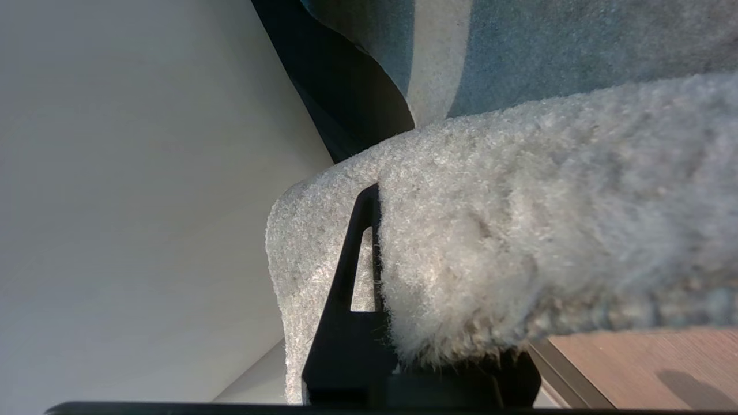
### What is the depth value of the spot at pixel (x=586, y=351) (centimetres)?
53.4cm

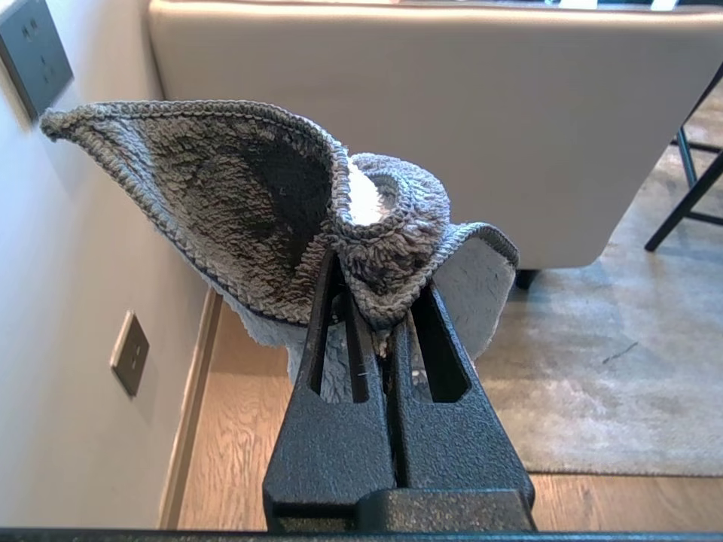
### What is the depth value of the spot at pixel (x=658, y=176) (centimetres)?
158.2cm

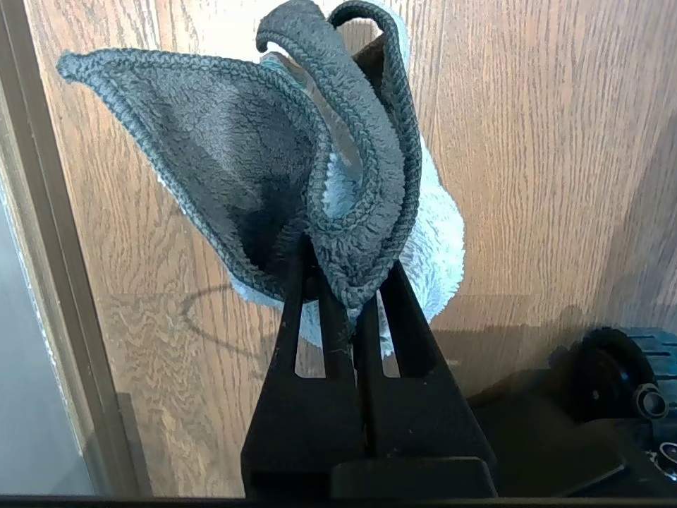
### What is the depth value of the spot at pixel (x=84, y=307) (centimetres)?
48.5cm

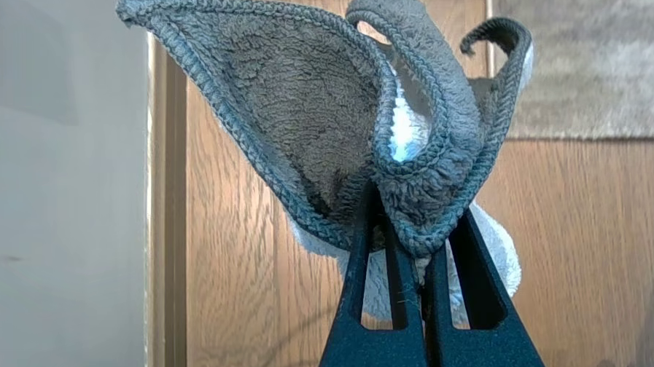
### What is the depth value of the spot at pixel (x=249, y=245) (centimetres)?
63.2cm

